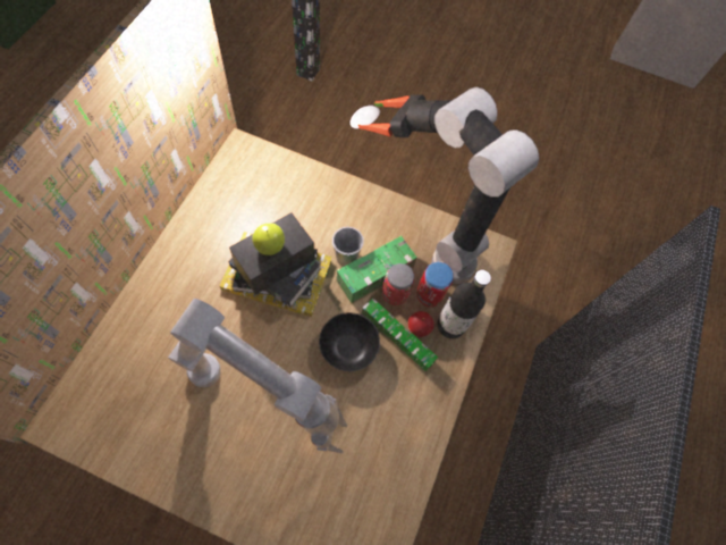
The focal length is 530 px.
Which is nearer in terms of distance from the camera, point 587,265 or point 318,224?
point 318,224

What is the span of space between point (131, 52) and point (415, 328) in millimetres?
858

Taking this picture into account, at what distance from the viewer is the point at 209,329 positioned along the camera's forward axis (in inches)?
31.70

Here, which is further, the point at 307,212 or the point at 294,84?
the point at 294,84

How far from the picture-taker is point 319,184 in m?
1.523

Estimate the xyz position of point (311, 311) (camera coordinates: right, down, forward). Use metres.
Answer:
(-0.130, 0.099, 1.335)

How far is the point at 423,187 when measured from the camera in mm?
2307

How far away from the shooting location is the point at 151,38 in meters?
1.072

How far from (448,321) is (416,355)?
11.3cm

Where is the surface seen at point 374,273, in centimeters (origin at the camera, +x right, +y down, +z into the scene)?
(3.0, 0.1, 134.3)

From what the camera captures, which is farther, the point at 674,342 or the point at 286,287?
the point at 286,287

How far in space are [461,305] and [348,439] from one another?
407 millimetres

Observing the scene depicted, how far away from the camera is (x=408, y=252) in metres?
1.374

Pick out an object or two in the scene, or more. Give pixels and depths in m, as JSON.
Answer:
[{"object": "box", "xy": [373, 268], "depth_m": 1.348}, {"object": "bowl", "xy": [349, 342], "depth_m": 1.329}, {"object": "jar", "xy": [397, 284], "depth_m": 1.278}]

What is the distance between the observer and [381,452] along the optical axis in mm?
1227

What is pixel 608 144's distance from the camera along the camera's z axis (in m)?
2.478

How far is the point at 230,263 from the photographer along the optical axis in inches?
51.88

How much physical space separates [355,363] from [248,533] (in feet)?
1.431
